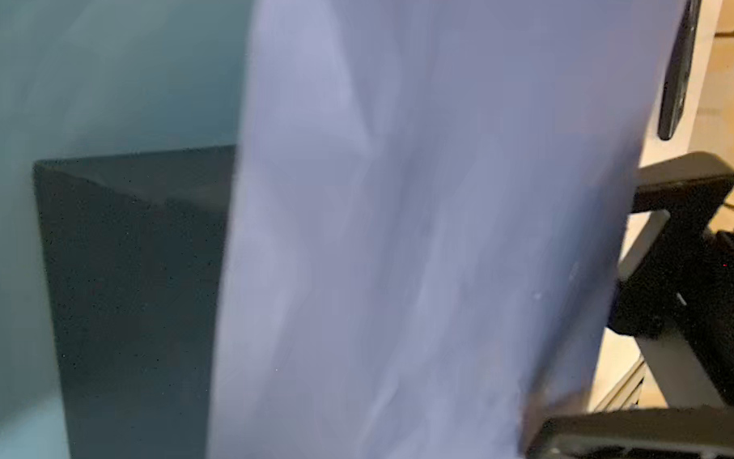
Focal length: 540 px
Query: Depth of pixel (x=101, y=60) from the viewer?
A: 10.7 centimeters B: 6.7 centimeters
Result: A
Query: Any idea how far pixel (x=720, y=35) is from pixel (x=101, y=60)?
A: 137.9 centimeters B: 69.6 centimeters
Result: B
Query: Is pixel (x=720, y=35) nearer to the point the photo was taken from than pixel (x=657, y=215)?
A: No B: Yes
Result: A
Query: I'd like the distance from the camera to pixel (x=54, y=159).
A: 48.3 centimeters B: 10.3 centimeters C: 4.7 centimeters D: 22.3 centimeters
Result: B
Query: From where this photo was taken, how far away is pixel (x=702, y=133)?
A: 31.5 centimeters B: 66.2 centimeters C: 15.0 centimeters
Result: B
